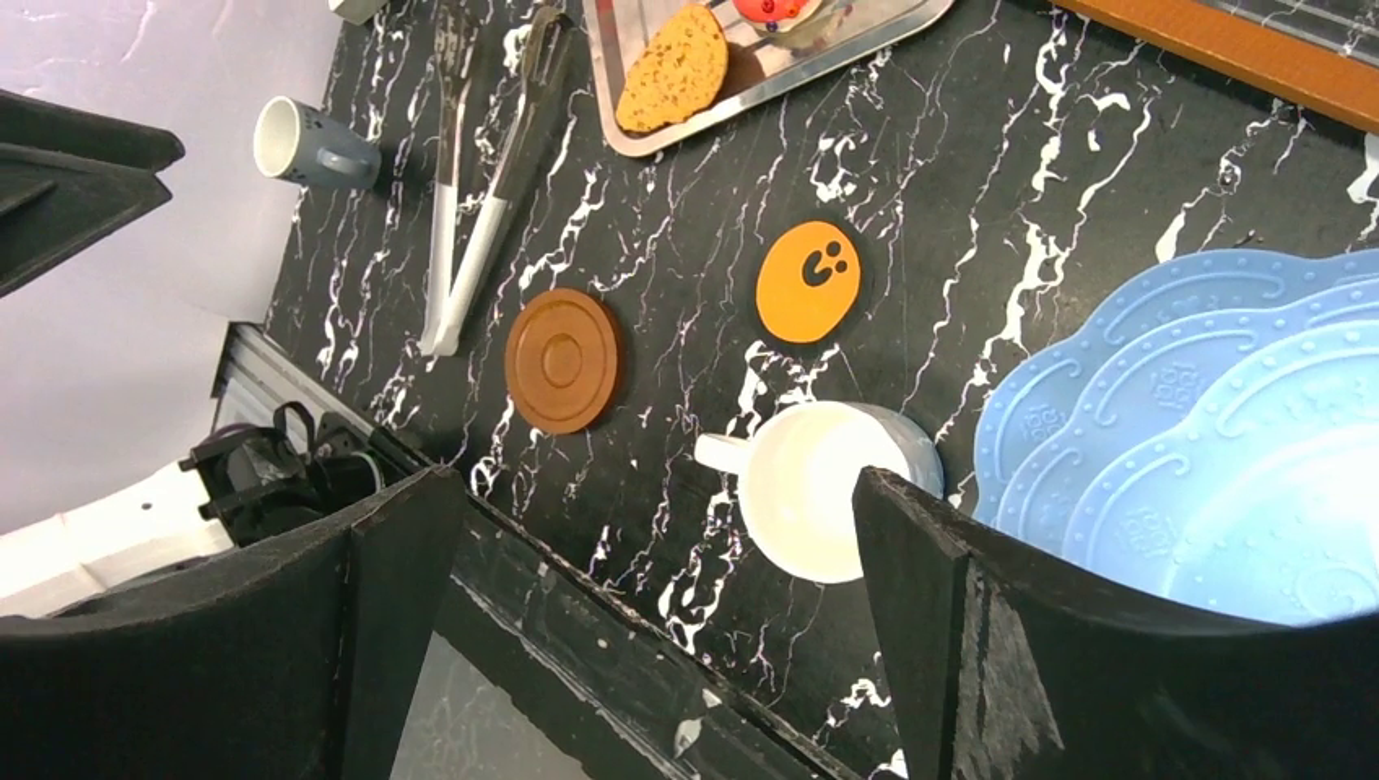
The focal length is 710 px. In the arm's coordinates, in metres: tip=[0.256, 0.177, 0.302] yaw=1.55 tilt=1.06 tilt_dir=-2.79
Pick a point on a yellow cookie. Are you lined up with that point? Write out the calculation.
Yellow cookie: pixel (677, 73)
Spot straight below the gripper: (953, 459)
Gap right in the picture ≈ -0.159 m
Gap up in the picture ≈ 0.254 m
Picture right, in the arm's axes = (cos(yaw), sin(yaw)) = (cos(1.55), sin(1.55)) = (0.021, 1.000)
Picture up, in the arm's axes = (-sin(yaw), cos(yaw)) = (-1.000, 0.021)
Move = gap right × picture right + gap up × picture up = -0.159 × (0.021, 1.000) + 0.254 × (-1.000, 0.021) = (-0.257, -0.154) m
New position = tip + move = (0.256, 0.177) + (-0.257, -0.154) = (-0.001, 0.023) m
Length of the move = √((-0.257)² + (-0.154)²) = 0.300 m
Lined up (within 0.02 m)? 0.300 ≥ 0.02, so no
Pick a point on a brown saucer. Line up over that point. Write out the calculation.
Brown saucer: pixel (561, 340)
Spot straight below the gripper: (953, 459)
Gap right in the picture ≈ -0.278 m
Gap up in the picture ≈ 0.089 m
Picture right, in the arm's axes = (cos(yaw), sin(yaw)) = (cos(1.55), sin(1.55)) = (0.021, 1.000)
Picture up, in the arm's axes = (-sin(yaw), cos(yaw)) = (-1.000, 0.021)
Move = gap right × picture right + gap up × picture up = -0.278 × (0.021, 1.000) + 0.089 × (-1.000, 0.021) = (-0.095, -0.276) m
New position = tip + move = (0.256, 0.177) + (-0.095, -0.276) = (0.161, -0.099) m
Length of the move = √((-0.095)² + (-0.276)²) = 0.292 m
Lined up already (within 0.02 m)? 0.292 ≥ 0.02, so no
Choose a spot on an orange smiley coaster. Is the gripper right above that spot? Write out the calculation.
Orange smiley coaster: pixel (812, 267)
Spot straight below the gripper: (953, 459)
Gap right in the picture ≈ -0.078 m
Gap up in the picture ≈ 0.117 m
Picture right, in the arm's axes = (cos(yaw), sin(yaw)) = (cos(1.55), sin(1.55)) = (0.021, 1.000)
Picture up, in the arm's axes = (-sin(yaw), cos(yaw)) = (-1.000, 0.021)
Move = gap right × picture right + gap up × picture up = -0.078 × (0.021, 1.000) + 0.117 × (-1.000, 0.021) = (-0.119, -0.076) m
New position = tip + move = (0.256, 0.177) + (-0.119, -0.076) = (0.137, 0.101) m
Length of the move = √((-0.119)² + (-0.076)²) = 0.141 m
Lined up (within 0.02 m)? 0.141 ≥ 0.02, so no
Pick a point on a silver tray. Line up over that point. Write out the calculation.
Silver tray: pixel (807, 57)
Spot straight below the gripper: (953, 459)
Gap right in the picture ≈ -0.075 m
Gap up in the picture ≈ 0.248 m
Picture right, in the arm's axes = (cos(yaw), sin(yaw)) = (cos(1.55), sin(1.55)) = (0.021, 1.000)
Picture up, in the arm's axes = (-sin(yaw), cos(yaw)) = (-1.000, 0.021)
Move = gap right × picture right + gap up × picture up = -0.075 × (0.021, 1.000) + 0.248 × (-1.000, 0.021) = (-0.250, -0.070) m
New position = tip + move = (0.256, 0.177) + (-0.250, -0.070) = (0.006, 0.107) m
Length of the move = √((-0.250)² + (-0.070)²) = 0.260 m
Lined up already (within 0.02 m)? 0.260 ≥ 0.02, so no
